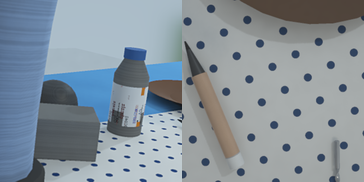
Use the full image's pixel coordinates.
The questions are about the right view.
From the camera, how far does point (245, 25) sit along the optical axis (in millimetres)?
240

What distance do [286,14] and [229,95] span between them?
92 mm

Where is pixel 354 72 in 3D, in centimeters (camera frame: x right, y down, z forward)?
(7.9, -1.8, 24.8)

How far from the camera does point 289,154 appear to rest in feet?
0.822

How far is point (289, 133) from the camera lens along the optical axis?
249 mm

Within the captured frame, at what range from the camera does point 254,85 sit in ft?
0.802

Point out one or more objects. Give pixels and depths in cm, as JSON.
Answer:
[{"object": "marker", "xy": [214, 112], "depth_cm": 23.0}]

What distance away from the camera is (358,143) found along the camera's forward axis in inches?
9.95

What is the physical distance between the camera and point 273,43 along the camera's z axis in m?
0.242

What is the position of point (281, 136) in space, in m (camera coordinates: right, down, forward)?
(0.009, 0.044, 0.249)

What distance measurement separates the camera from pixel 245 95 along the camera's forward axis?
24.5 cm

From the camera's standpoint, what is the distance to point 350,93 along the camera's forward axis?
24.9 centimetres
